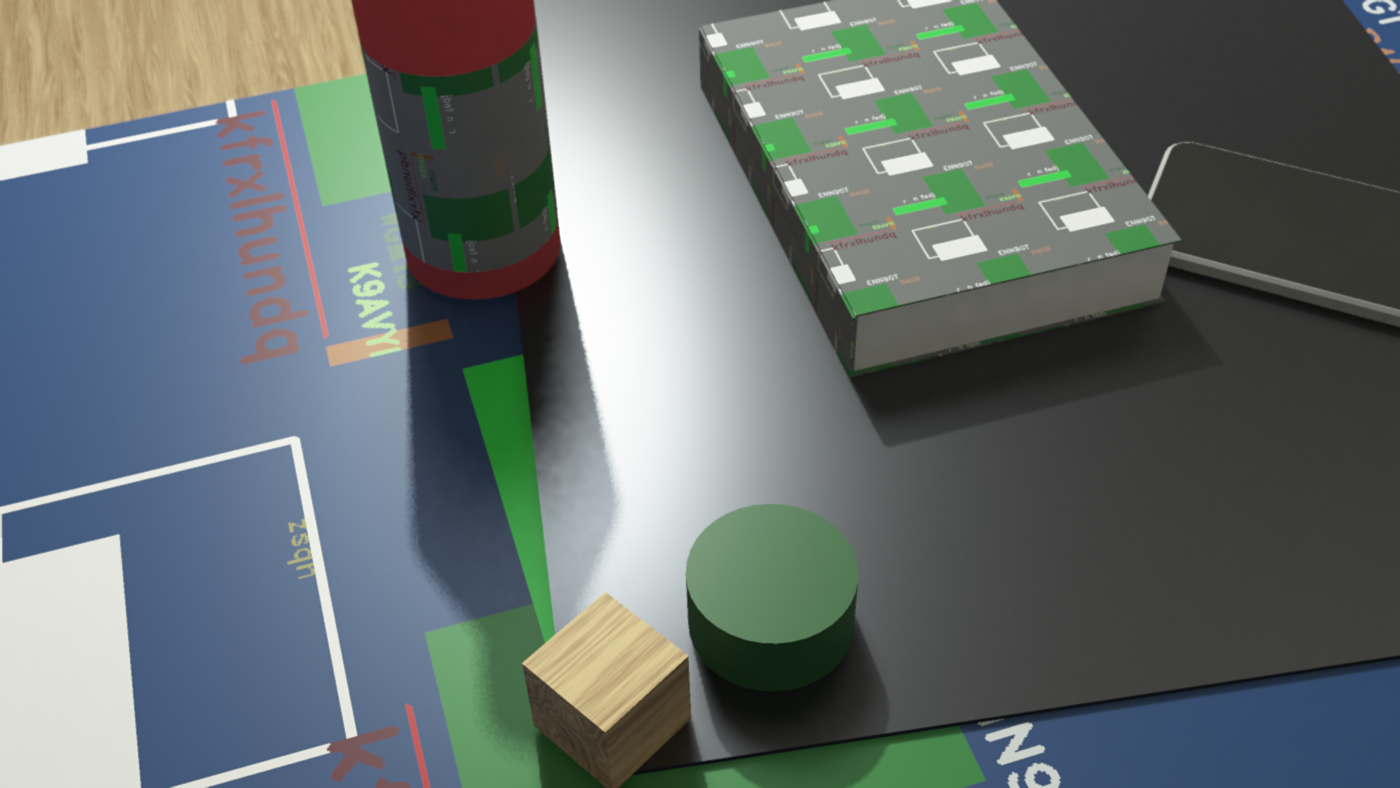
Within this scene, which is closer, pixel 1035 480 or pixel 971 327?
pixel 1035 480

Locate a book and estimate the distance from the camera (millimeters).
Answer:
(929, 176), 643 millimeters

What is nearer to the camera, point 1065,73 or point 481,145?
point 481,145

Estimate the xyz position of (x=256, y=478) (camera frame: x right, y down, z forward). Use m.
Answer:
(-0.164, 0.031, 0.588)

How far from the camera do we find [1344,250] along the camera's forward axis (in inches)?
25.38

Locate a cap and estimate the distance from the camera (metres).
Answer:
(771, 596), 0.510 metres

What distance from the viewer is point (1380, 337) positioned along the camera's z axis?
0.622m

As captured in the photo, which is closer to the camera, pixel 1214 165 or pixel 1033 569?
pixel 1033 569

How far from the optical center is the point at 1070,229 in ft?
2.031

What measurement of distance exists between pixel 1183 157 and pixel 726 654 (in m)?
0.326

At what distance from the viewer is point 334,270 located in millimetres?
665

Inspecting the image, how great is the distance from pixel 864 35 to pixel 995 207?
127 mm

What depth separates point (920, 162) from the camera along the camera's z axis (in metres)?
0.649

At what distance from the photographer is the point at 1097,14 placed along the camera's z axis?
0.777m

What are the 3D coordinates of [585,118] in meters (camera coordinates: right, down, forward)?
(-0.053, -0.127, 0.729)

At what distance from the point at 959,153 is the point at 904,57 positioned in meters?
0.070

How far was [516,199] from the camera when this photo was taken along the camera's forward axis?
2.030 feet

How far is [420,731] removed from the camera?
514 mm

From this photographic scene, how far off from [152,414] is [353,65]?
60.89 inches
